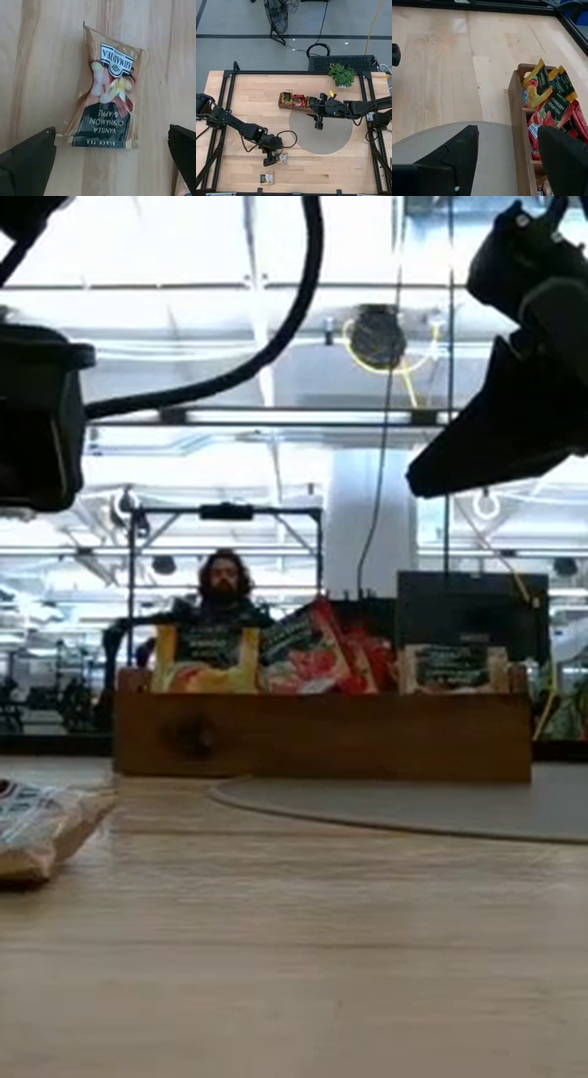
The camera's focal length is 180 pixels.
For a student exercise: find the displacement, in the gripper frame, from the fingertips to the sachet at x=107, y=90.
=> 0.2 cm to the left, 2.3 cm up, 1.1 cm forward
